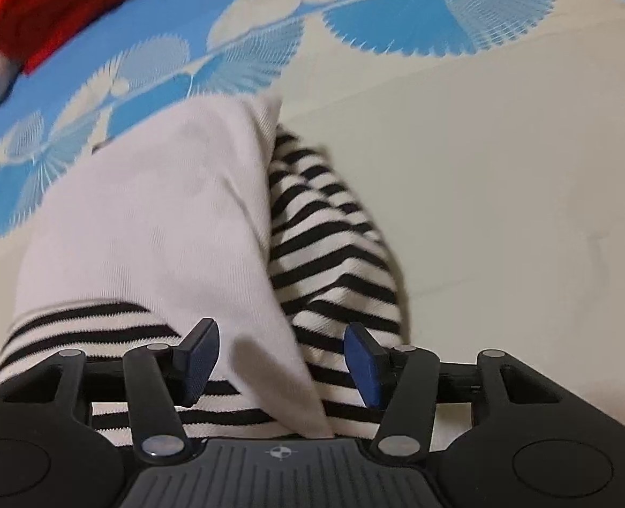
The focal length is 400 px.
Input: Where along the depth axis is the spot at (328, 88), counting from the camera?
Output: 338 mm.
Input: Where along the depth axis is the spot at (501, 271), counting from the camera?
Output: 220 mm.
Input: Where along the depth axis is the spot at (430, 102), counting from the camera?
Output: 293 mm.
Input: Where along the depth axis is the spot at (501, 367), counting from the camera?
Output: 85 mm.
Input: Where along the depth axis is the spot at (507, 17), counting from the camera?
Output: 309 mm.
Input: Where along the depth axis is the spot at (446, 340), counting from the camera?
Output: 215 mm.
